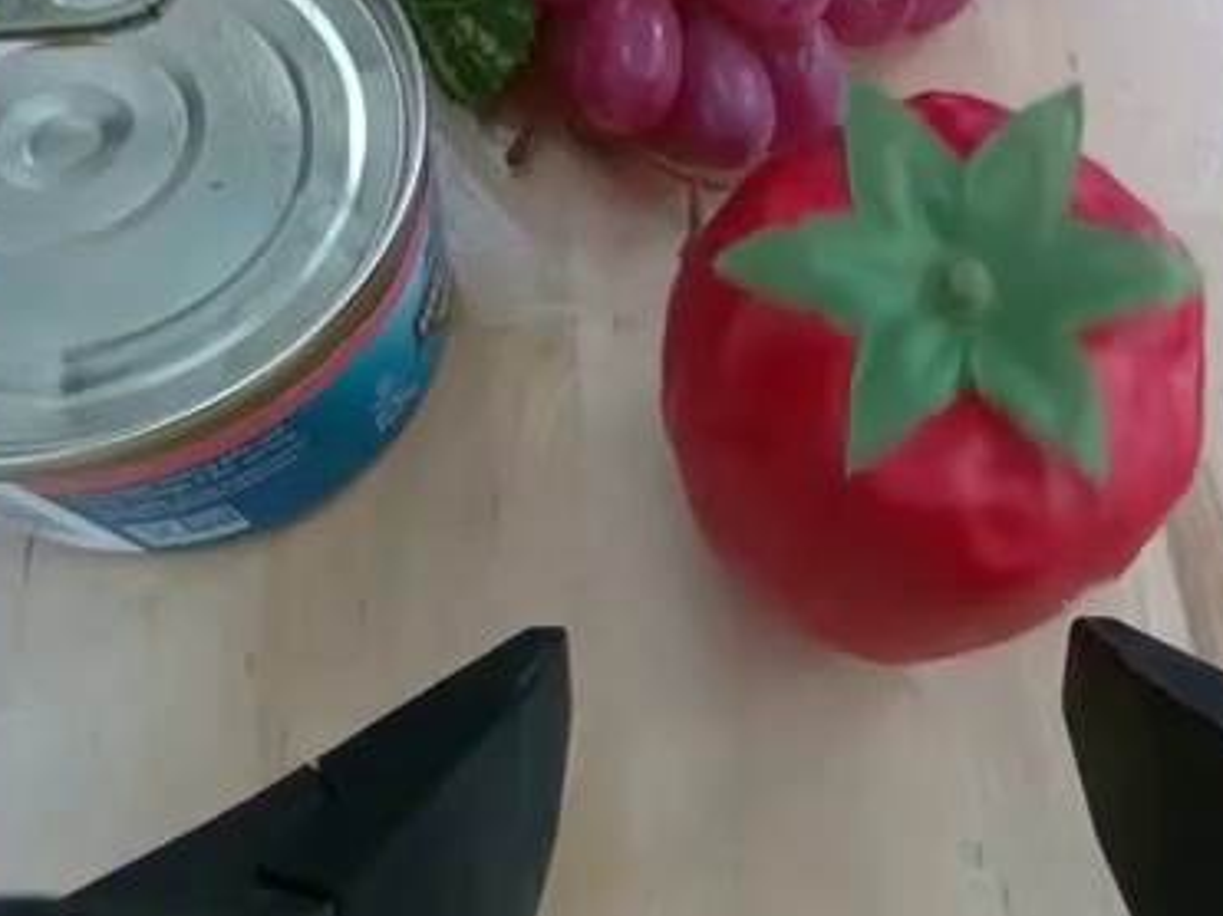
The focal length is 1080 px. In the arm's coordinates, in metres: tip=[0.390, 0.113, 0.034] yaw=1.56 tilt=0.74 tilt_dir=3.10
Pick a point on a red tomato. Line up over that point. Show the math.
Red tomato: at (937, 377)
Where the gripper would land: (805, 748)
Gap right in the image ~ 0.009 m
Gap up in the image ~ 0.026 m
Image right, in the arm's axes = (cos(yaw), sin(yaw)) = (cos(1.56), sin(1.56)) = (0.011, 1.000)
Image up, in the arm's axes = (-sin(yaw), cos(yaw)) = (-1.000, 0.011)
Move = gap right * image right + gap up * image up = 0.009 * (0.011, 1.000) + 0.026 * (-1.000, 0.011) = (-0.026, 0.009) m
New position = tip + move = (0.390, 0.113) + (-0.026, 0.009) = (0.364, 0.122) m
Distance to move = sqrt((-0.026)**2 + 0.009**2) = 0.028 m
Lined up before the move (within 0.02 m)? 0.028 >= 0.02, so no
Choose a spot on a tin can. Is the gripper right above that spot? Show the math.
Tin can: at (54, 196)
Where the gripper would land: (805, 748)
Gap right in the image ~ -0.092 m
Gap up in the image ~ 0.056 m
Image right, in the arm's axes = (cos(yaw), sin(yaw)) = (cos(1.56), sin(1.56)) = (0.011, 1.000)
Image up, in the arm's axes = (-sin(yaw), cos(yaw)) = (-1.000, 0.011)
Move = gap right * image right + gap up * image up = -0.092 * (0.011, 1.000) + 0.056 * (-1.000, 0.011) = (-0.057, -0.091) m
New position = tip + move = (0.390, 0.113) + (-0.057, -0.091) = (0.333, 0.022) m
Distance to move = sqrt((-0.057)**2 + (-0.091)**2) = 0.107 m
Lined up (within 0.02 m)? 0.107 >= 0.02, so no
